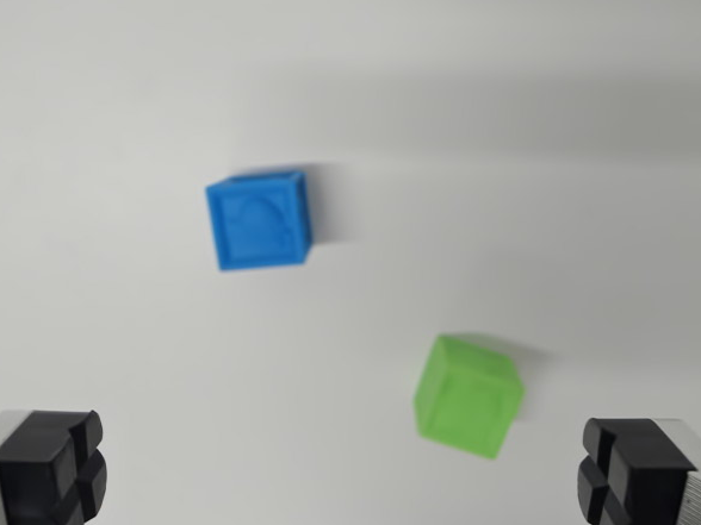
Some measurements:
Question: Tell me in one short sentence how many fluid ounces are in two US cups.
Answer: Two US cups are 16 US fluid ounces.

Question: How far does the camera sit from the blue cube near (261,219)?
Answer: Maybe 36.9 cm.

Question: What distance separates the plain white tabletop near (107,127) from the camera?
Answer: Close to 41.0 cm.

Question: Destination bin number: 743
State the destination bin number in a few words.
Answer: Bin 743

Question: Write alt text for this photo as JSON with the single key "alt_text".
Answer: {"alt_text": "A blue cube and a green cube on a plain pale surface, with black gripper fingers at the lower corners"}

Question: Is it the spot at (180,322) or the spot at (274,238) that's farther from the camera?
Answer: The spot at (180,322) is the more distant one.

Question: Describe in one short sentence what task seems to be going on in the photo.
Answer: A gripper seems to be getting ready to pick up or move small blocks.

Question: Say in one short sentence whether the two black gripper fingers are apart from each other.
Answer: Yes, the two black fingers are apart.

